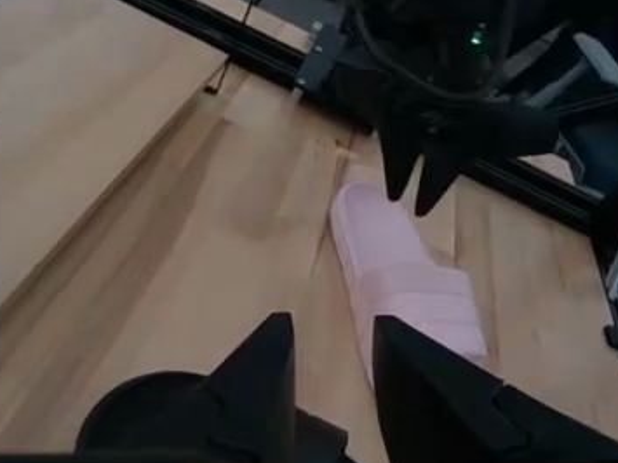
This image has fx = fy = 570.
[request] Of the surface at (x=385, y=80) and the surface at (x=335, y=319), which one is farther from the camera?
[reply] surface at (x=335, y=319)
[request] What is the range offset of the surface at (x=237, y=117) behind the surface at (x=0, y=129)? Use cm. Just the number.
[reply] 20.7
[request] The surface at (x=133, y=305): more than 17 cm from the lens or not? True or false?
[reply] True
